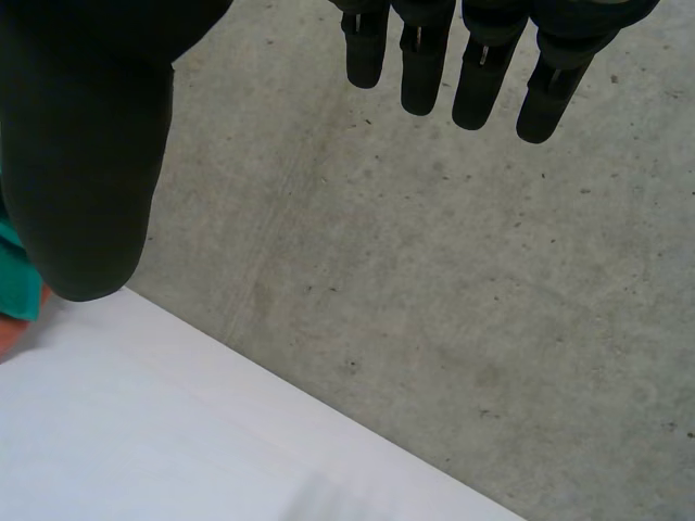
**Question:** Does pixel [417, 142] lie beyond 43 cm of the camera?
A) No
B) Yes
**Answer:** B

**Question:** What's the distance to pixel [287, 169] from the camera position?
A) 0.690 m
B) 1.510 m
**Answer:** A

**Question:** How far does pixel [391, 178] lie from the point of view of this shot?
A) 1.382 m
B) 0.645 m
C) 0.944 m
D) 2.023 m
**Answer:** B

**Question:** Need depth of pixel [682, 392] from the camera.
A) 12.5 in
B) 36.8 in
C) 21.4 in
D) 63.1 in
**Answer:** C

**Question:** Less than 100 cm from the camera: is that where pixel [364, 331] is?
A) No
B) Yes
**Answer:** B

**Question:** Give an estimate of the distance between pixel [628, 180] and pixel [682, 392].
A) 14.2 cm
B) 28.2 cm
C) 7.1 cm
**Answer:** B

